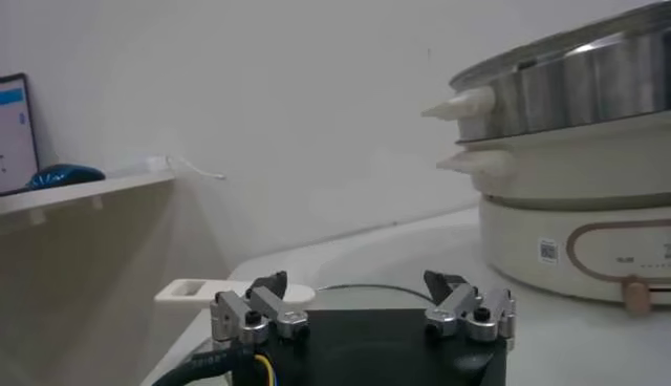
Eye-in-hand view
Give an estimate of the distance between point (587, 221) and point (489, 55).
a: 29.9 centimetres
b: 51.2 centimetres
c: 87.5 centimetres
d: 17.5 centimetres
b
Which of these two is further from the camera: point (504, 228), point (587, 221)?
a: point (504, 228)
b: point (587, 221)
a
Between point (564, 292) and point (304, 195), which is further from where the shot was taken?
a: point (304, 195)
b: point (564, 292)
a
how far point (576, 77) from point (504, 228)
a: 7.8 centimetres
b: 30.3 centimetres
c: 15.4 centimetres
c
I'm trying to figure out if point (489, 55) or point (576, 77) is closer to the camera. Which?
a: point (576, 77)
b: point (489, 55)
a
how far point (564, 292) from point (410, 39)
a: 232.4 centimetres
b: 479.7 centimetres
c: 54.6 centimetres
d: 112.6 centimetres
c
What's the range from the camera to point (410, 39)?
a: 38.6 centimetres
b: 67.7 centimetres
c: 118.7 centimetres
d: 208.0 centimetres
b
